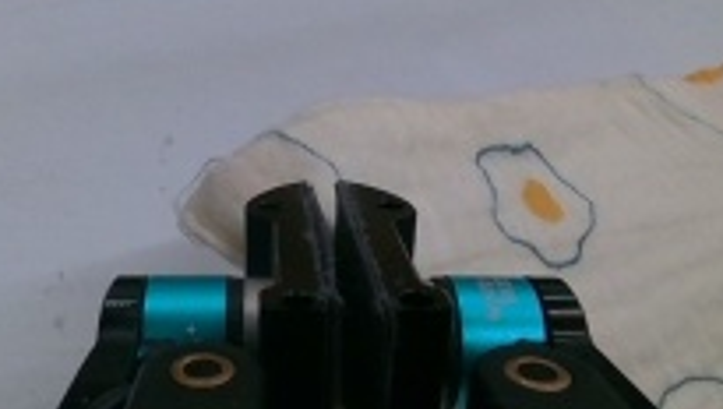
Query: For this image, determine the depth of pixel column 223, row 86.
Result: Depth: 22.1cm.
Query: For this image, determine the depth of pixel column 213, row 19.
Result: Depth: 24.2cm.
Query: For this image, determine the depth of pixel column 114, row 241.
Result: Depth: 17.4cm.
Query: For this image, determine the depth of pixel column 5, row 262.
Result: Depth: 16.1cm.
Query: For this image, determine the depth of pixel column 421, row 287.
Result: Depth: 8.3cm.
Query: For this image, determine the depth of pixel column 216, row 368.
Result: Depth: 7.2cm.
